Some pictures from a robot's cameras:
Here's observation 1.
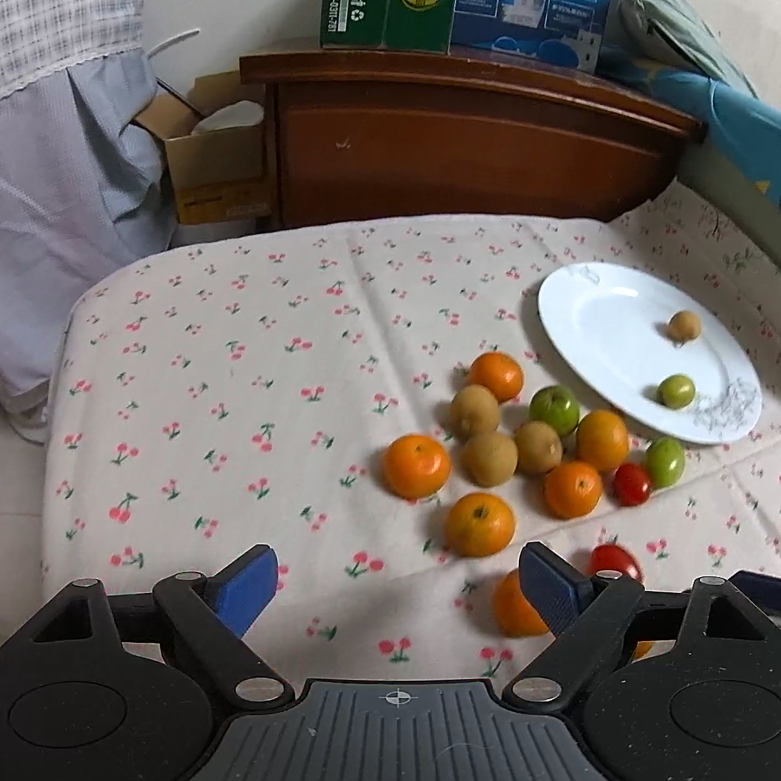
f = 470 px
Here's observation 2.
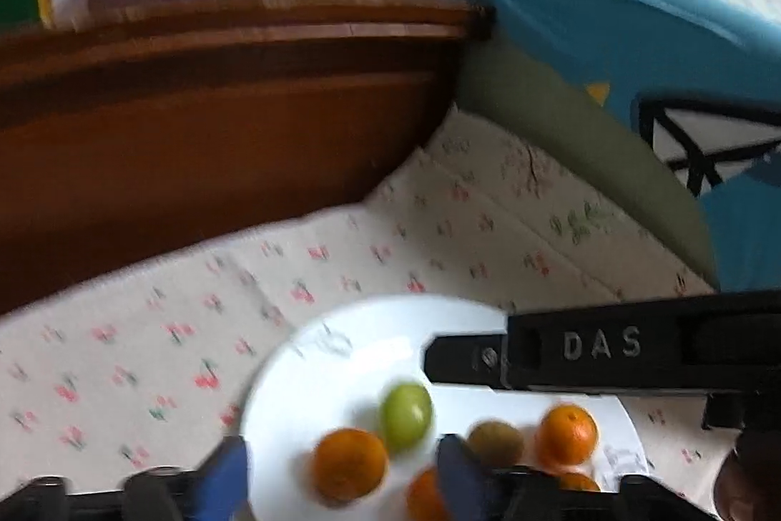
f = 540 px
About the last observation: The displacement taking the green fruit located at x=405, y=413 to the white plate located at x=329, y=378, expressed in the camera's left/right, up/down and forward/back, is 3.6 cm to the left, 1.3 cm up and 3.3 cm forward.
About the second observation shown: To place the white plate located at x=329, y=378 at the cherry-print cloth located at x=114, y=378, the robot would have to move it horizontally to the left in the image.
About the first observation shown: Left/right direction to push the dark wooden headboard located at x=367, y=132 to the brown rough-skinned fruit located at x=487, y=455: right.
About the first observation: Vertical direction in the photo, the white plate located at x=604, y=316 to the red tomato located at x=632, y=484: down.
